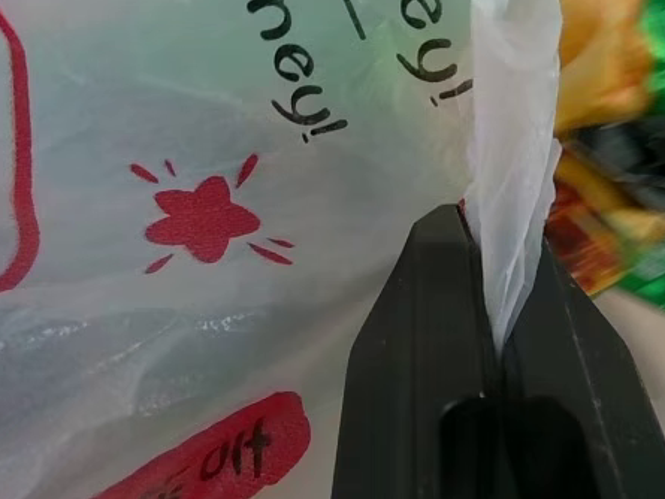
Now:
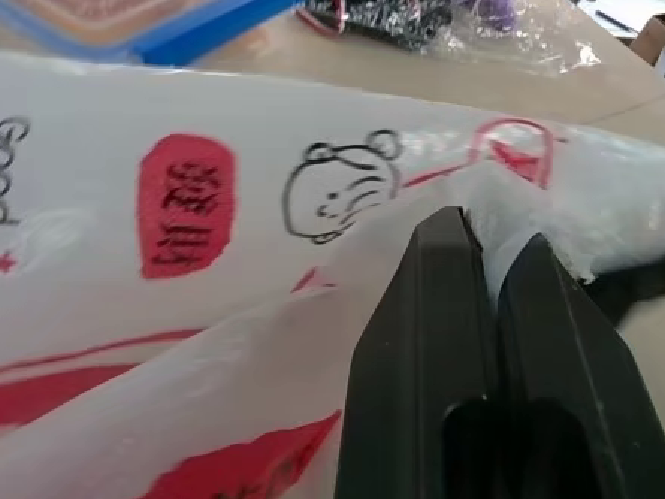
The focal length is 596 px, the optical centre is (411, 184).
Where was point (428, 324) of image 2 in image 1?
on the gripper
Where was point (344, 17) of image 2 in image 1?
out of view
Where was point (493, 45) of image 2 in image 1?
out of view
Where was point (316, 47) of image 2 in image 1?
out of view
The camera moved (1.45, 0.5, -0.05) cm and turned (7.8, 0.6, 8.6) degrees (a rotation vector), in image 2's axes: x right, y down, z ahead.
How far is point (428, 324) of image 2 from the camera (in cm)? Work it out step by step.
Match in image 1: it moves with the camera, so can't triangulate
Estimated depth ≈ 6.6 cm
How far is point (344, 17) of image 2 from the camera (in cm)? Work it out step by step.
Match in image 1: out of view, so can't triangulate
Estimated depth ≈ 43.2 cm
